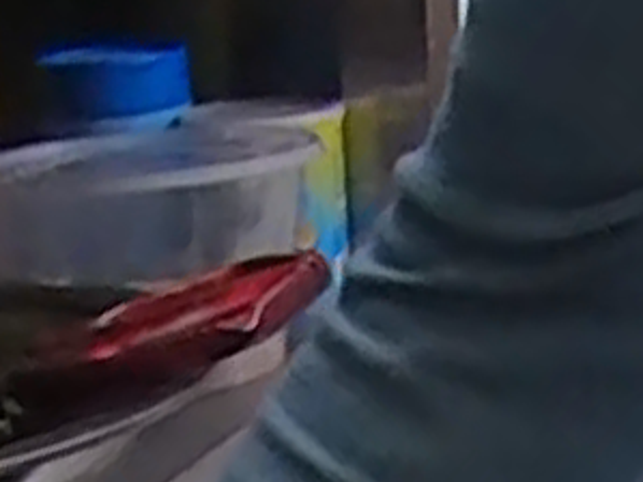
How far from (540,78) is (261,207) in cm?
34.0

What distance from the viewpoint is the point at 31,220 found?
638 millimetres

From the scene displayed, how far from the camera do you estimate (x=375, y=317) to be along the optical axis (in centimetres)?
34.6

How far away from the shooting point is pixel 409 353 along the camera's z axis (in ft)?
1.107

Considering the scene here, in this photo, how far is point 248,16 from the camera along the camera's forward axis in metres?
0.893

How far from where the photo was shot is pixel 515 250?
12.86 inches

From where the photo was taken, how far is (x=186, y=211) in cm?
64.6

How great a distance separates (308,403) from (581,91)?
10.6cm

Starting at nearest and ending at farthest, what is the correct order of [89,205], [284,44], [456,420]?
[456,420], [89,205], [284,44]

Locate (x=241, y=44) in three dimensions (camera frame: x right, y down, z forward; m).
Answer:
(-0.050, -0.125, 0.901)

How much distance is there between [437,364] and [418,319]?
1.2cm

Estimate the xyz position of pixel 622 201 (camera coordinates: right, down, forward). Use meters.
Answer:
(0.064, -0.009, 0.311)

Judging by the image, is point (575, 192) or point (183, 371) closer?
point (575, 192)

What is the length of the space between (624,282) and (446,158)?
1.90 inches

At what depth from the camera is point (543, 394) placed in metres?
0.335

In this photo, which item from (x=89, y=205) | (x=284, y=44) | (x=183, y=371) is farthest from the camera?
(x=284, y=44)

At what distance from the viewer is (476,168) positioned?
0.325 metres

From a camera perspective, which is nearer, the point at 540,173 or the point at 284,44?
the point at 540,173

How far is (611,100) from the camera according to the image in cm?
29.2

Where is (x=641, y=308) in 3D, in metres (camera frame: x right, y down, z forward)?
(0.071, 0.015, 0.329)

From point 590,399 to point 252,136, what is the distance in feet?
1.217

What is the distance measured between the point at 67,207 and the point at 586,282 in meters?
0.362

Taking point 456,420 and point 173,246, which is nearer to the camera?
point 456,420
